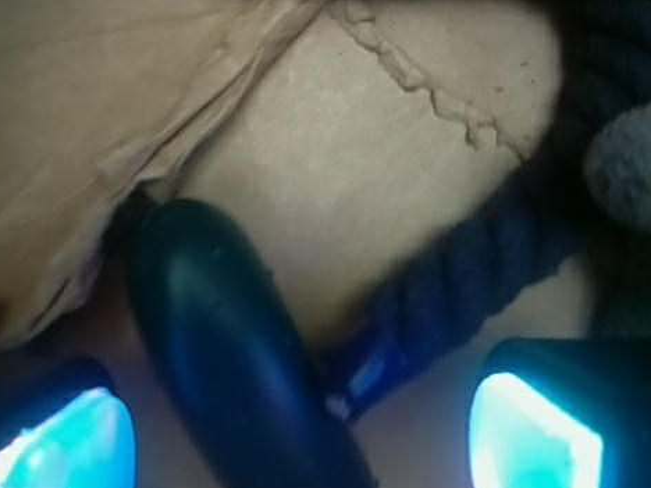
<question>Less than 5 centimetres from the camera: is that where the plastic pickle at (242, 380) is? (Y/N)</question>
<answer>N</answer>
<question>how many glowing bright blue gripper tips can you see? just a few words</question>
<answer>two of them</answer>
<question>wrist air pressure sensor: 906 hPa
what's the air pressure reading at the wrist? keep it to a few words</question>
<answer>906 hPa</answer>
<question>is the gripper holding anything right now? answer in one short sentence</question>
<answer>no, there's nothing held between its fingers.</answer>
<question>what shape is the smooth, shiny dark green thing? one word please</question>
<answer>oblong</answer>
<question>Find the distance between point (366, 7) and the plastic pickle at (242, 380). Answer in centimetres. Round it. Spell it out.</question>
<answer>seven centimetres</answer>
